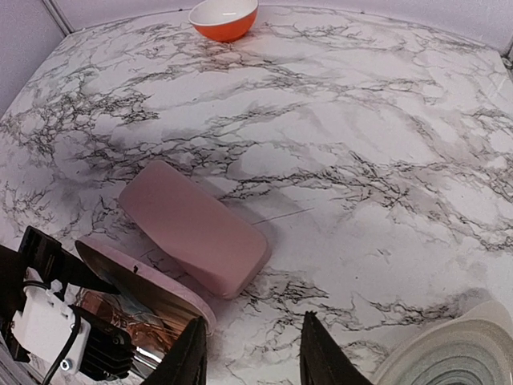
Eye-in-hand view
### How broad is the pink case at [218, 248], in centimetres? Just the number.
6.5

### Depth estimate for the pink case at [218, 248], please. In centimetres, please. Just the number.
23.4

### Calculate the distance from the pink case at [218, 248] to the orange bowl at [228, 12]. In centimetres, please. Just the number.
41.0

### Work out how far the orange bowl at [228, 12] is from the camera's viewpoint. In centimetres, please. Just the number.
42.1

